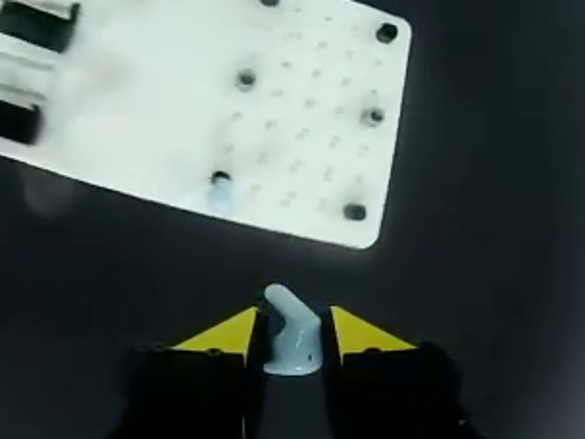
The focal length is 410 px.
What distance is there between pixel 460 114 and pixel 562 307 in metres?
0.198

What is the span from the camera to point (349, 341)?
91mm

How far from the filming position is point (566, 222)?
0.967 feet

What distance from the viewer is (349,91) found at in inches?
9.60

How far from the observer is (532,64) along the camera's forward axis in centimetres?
28.4

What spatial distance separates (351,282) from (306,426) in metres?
0.107

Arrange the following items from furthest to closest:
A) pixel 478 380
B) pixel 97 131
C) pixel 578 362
pixel 578 362 → pixel 478 380 → pixel 97 131

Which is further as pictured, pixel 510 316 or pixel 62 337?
pixel 510 316

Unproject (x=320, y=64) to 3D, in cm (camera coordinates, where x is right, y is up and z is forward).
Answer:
(1.7, 9.6, 23.9)

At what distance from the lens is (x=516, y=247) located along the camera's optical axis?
28.2 centimetres

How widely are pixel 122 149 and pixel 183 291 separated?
0.090 metres

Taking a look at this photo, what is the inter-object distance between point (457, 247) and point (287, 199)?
12.6 centimetres

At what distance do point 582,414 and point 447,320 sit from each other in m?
0.244

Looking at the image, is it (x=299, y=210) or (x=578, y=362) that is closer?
(x=299, y=210)

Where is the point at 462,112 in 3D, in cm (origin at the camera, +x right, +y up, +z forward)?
(12.3, 7.5, 26.9)

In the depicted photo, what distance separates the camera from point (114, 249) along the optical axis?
22.6 cm

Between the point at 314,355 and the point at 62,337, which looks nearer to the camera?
the point at 314,355

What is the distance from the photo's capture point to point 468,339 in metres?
0.276

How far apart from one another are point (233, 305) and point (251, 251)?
3.5 cm

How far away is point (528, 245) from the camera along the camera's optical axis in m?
0.285

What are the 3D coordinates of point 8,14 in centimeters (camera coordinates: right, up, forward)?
(-17.1, 11.3, 17.4)

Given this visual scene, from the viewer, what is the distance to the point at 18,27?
0.179 metres

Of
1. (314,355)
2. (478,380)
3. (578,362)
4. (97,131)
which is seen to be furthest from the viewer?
(578,362)
